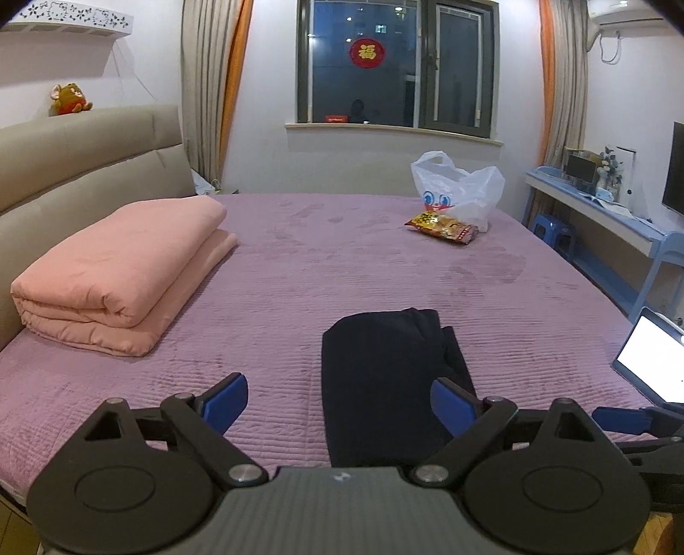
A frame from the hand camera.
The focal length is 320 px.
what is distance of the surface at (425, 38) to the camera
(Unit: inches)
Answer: around 69 in
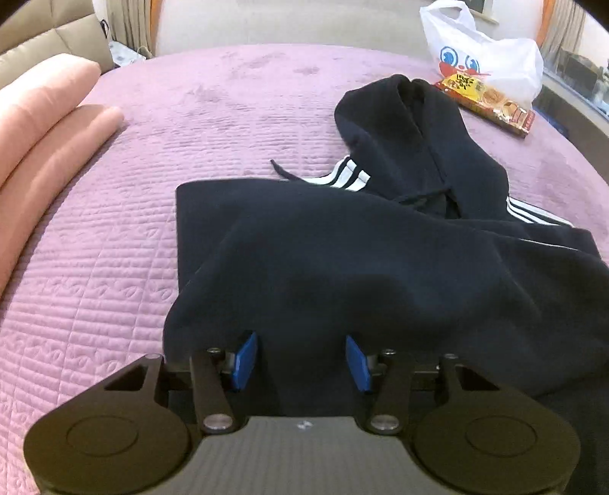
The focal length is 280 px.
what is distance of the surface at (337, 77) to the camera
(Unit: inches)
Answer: around 20 in
